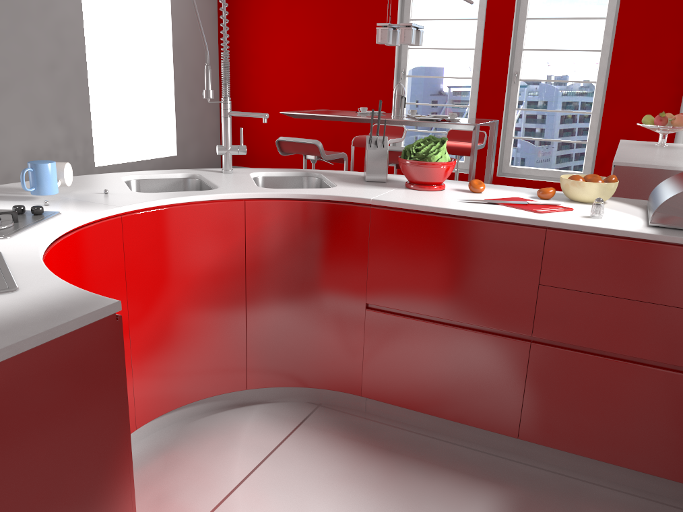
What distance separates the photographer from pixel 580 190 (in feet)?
7.03

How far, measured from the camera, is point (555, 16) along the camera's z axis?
621 cm

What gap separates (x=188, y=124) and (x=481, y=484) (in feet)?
21.5

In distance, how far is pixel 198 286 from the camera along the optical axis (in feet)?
7.04

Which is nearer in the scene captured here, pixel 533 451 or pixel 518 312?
pixel 518 312

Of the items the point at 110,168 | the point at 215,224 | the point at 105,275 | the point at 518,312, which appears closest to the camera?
the point at 105,275

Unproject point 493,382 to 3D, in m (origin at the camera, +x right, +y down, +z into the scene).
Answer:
(0.53, 0.44, 2.09)

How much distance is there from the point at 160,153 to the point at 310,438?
20.1ft

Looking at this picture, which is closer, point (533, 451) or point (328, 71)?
point (533, 451)

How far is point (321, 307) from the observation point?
7.51 feet

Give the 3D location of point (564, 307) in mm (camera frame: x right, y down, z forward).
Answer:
(716, 165, 1917)

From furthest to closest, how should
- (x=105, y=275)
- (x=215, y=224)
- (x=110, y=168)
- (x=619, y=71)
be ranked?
(x=110, y=168), (x=619, y=71), (x=215, y=224), (x=105, y=275)

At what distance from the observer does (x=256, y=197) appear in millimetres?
2154

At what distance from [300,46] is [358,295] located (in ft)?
19.2

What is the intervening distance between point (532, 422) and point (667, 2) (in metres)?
5.27

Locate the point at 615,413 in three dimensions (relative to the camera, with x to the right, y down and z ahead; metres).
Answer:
(0.88, 0.51, 1.93)

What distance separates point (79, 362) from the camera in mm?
1025

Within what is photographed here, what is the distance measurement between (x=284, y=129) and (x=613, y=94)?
389 cm

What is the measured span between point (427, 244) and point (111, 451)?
126cm

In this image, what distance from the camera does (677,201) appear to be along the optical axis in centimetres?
179

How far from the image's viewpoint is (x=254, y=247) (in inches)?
86.8

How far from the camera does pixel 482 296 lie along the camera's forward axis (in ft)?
6.65

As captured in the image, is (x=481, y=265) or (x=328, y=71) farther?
(x=328, y=71)
